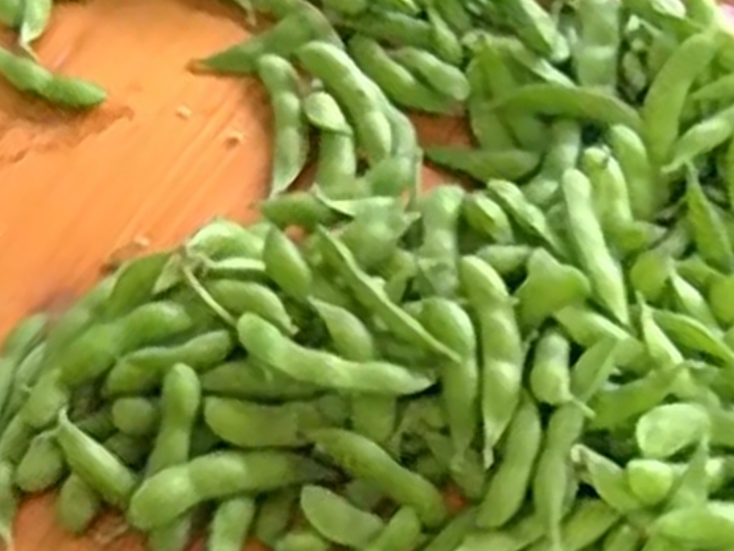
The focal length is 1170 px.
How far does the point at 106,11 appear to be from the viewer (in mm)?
461

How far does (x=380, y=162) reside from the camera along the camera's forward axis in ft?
1.364

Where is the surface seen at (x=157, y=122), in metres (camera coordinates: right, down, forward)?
(-0.079, -0.057, 0.434)

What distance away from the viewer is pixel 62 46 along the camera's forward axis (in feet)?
1.465

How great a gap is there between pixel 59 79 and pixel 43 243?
0.229 feet

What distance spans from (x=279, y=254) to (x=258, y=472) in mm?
67

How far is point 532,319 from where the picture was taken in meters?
0.357

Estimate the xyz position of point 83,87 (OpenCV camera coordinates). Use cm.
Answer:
(-10.8, -7.1, 43.4)

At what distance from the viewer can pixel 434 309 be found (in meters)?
0.353

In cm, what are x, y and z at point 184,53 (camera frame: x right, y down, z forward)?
(-7.2, -8.7, 45.3)

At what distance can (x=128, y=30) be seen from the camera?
0.457 metres

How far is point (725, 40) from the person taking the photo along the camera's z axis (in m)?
0.410

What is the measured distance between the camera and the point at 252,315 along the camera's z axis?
35.1 cm

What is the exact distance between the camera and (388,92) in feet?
1.443

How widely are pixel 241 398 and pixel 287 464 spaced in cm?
2.5
